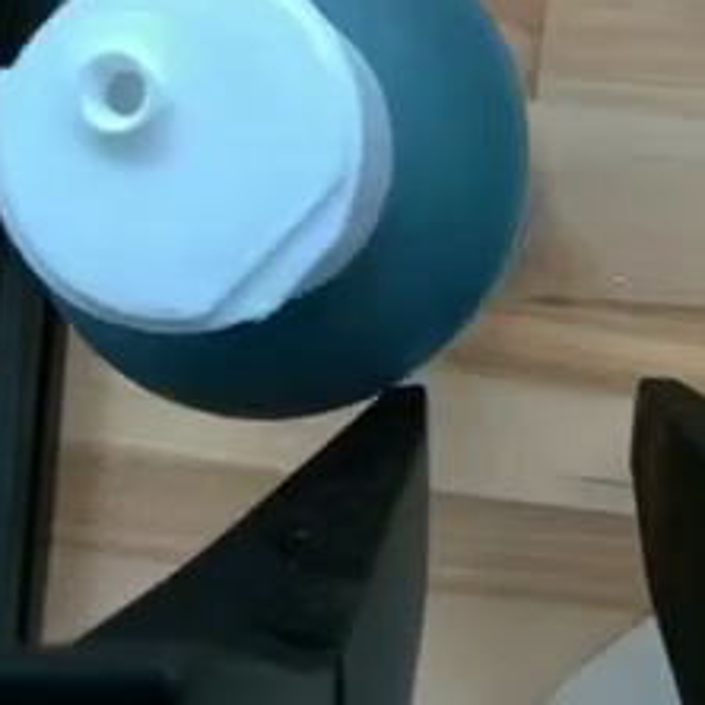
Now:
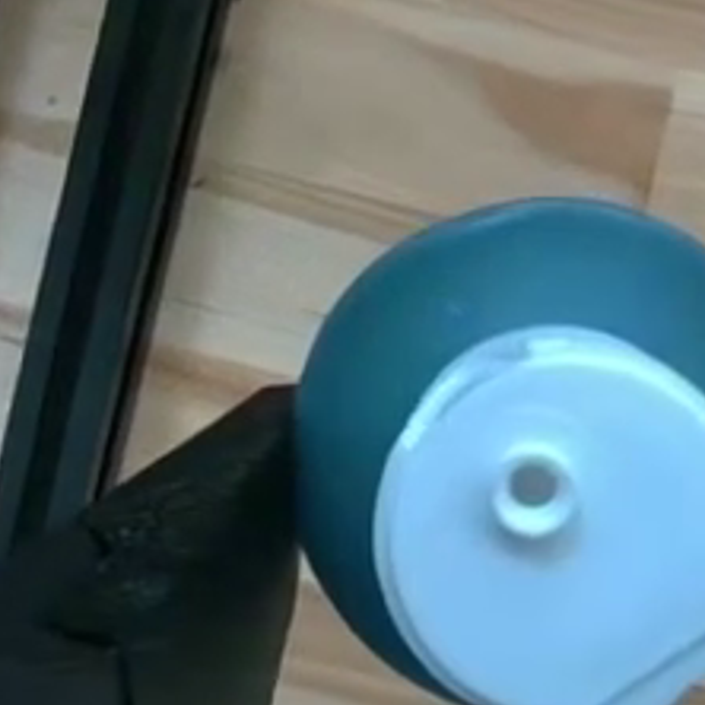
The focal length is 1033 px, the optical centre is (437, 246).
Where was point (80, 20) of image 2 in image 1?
out of view
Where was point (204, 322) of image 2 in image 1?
hidden
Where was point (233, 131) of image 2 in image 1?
hidden
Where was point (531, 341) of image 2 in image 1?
moved
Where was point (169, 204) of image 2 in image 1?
hidden
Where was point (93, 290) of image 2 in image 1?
hidden
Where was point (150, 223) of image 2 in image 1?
hidden
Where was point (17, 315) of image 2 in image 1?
out of view
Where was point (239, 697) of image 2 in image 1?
on the gripper
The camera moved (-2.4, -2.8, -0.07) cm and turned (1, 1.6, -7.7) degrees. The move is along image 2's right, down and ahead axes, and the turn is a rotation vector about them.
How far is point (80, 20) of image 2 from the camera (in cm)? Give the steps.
In image 1: out of view, so can't triangulate
Estimated depth ≈ 23.9 cm
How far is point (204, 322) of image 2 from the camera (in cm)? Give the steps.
In image 1: hidden, so can't triangulate
Estimated depth ≈ 23.7 cm
